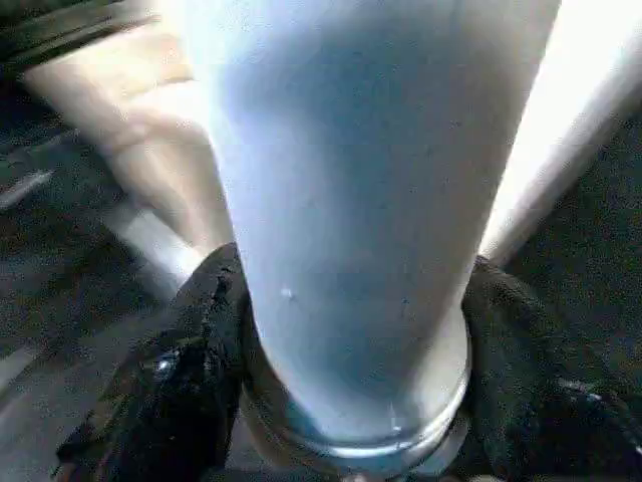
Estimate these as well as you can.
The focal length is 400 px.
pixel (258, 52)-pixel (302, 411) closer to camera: Pixel (258, 52).
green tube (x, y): Not in this picture.
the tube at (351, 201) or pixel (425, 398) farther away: Pixel (425, 398).
